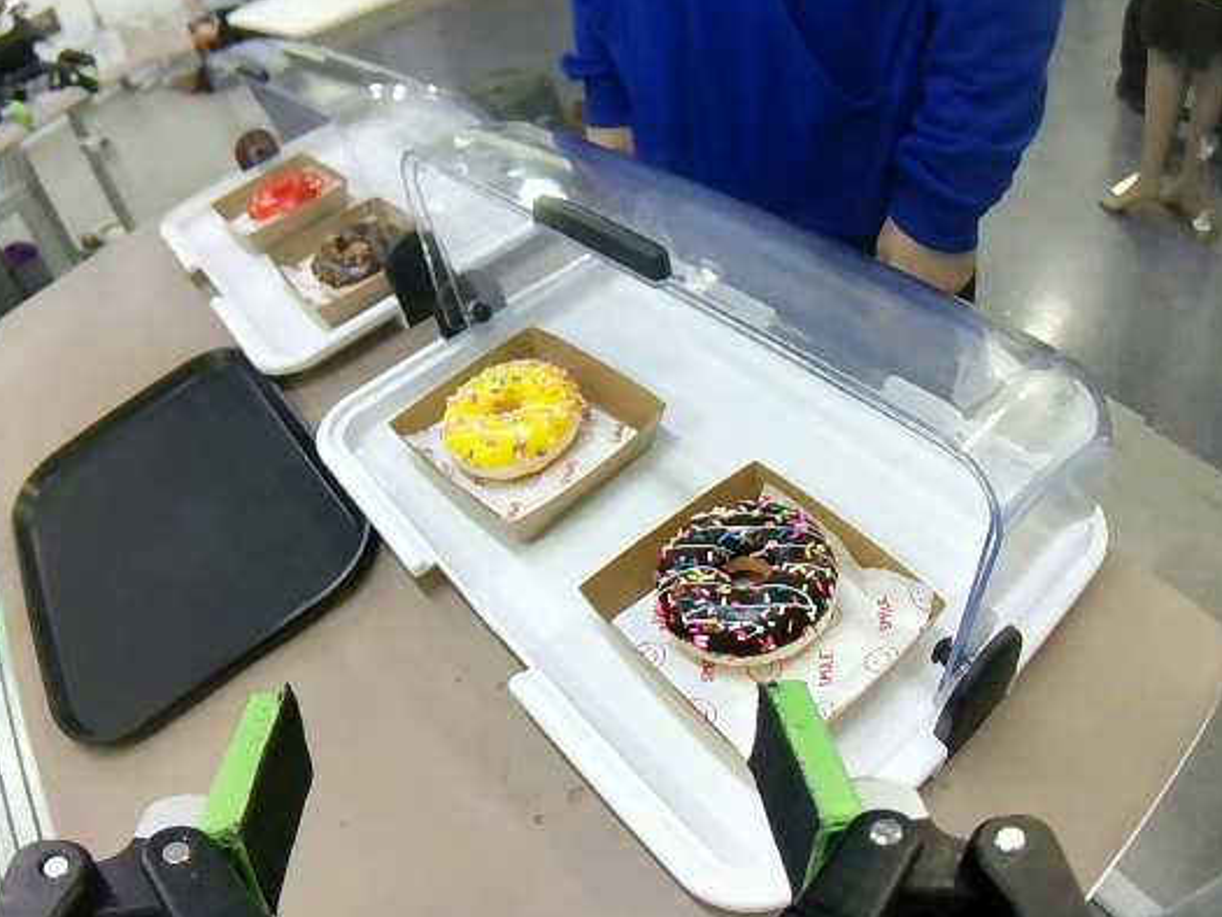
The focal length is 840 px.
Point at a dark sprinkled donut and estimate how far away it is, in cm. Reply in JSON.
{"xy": [746, 578], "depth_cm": 42.2}
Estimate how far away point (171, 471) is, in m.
0.633
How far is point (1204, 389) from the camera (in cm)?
141.1
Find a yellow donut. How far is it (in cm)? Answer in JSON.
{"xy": [513, 420], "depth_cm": 54.1}
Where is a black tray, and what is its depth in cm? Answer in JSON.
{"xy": [187, 527], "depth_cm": 58.7}
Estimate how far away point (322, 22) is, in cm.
138.2
